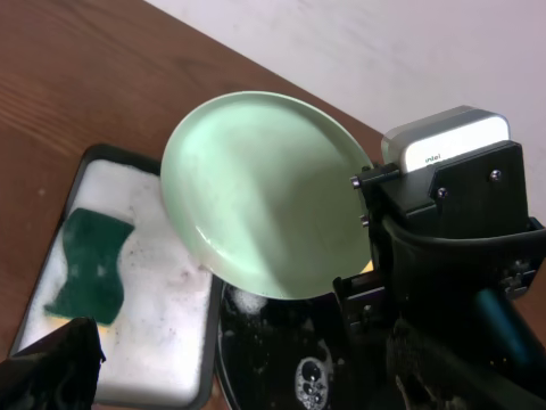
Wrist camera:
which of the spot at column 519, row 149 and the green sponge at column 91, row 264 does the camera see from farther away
green sponge at column 91, row 264
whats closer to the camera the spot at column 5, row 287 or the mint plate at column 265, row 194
mint plate at column 265, row 194
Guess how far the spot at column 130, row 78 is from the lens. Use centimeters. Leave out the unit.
53.0
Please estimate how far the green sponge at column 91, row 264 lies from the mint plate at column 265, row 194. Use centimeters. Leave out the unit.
20.6
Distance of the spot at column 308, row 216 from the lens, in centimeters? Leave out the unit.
29.2
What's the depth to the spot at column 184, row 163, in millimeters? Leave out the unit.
283
